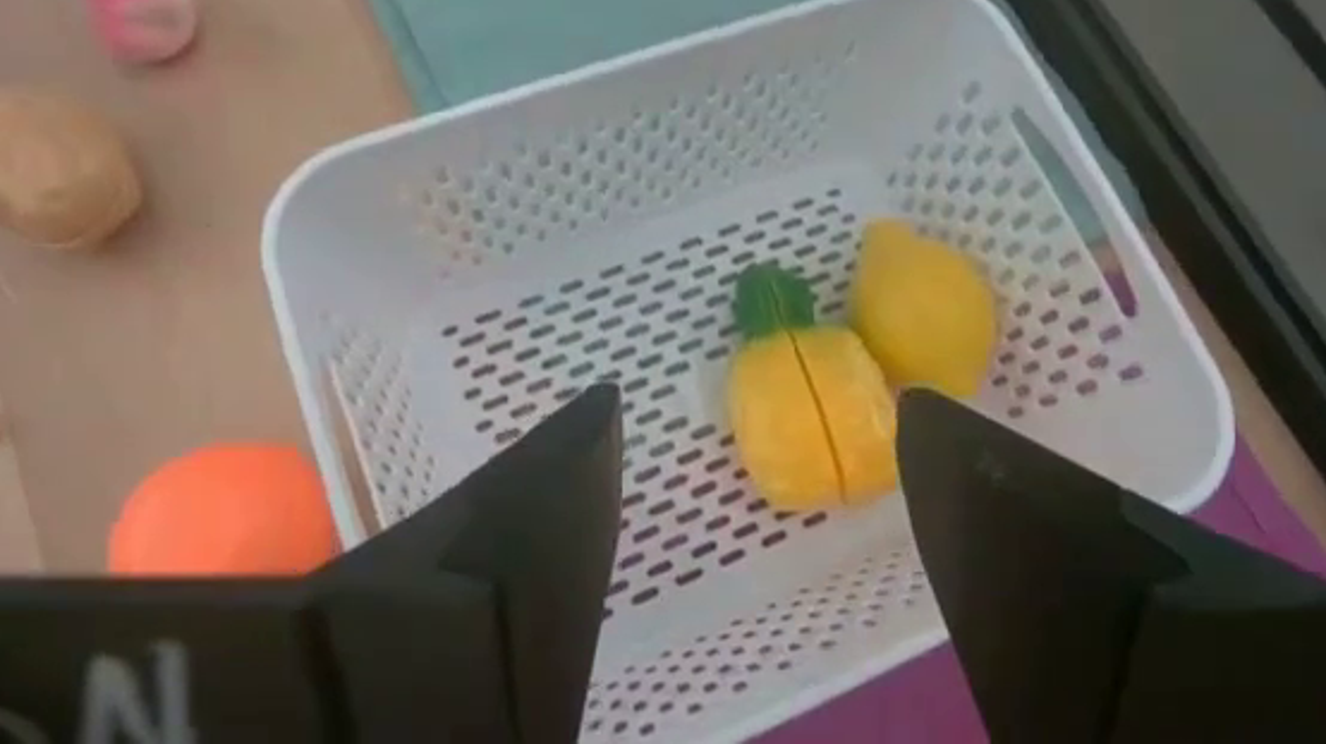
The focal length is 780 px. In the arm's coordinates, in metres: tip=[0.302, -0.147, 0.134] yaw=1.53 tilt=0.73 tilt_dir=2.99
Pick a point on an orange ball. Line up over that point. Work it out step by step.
Orange ball: pixel (226, 515)
Spot straight below the gripper: (663, 530)
Gap right in the image ≈ -0.113 m
Gap up in the image ≈ -0.003 m
Image right, in the arm's axes = (cos(yaw), sin(yaw)) = (cos(1.53), sin(1.53)) = (0.041, 0.999)
Image up, in the arm's axes = (-sin(yaw), cos(yaw)) = (-0.999, 0.041)
Move = gap right × image right + gap up × image up = -0.113 × (0.041, 0.999) + (-0.003) × (-0.999, 0.041) = (-0.002, -0.113) m
New position = tip + move = (0.302, -0.147) + (-0.002, -0.113) = (0.300, -0.260) m
Distance to move = √((-0.002)² + (-0.113)²) = 0.113 m
Lined up already (within 0.02 m)? 0.113 ≥ 0.02, so no
